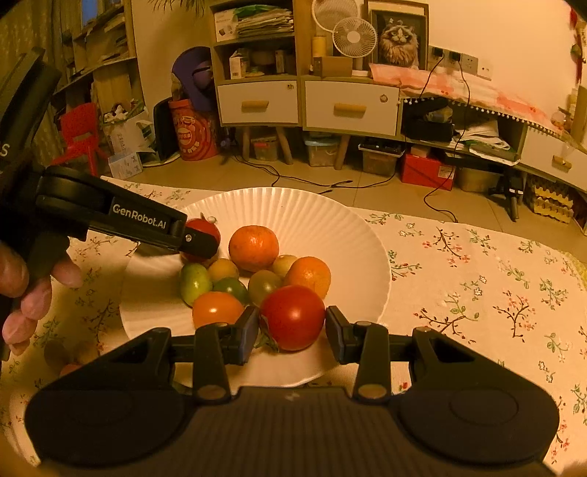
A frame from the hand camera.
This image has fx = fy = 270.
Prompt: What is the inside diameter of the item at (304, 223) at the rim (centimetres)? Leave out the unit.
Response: 20

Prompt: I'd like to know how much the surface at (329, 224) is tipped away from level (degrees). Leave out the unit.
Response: 25

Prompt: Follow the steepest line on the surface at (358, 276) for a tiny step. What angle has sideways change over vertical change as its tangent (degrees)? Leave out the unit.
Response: 59

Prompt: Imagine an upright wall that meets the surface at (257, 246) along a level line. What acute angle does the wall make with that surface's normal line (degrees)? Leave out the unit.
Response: 38

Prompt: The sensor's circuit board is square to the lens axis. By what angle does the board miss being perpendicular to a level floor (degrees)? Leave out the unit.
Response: 40

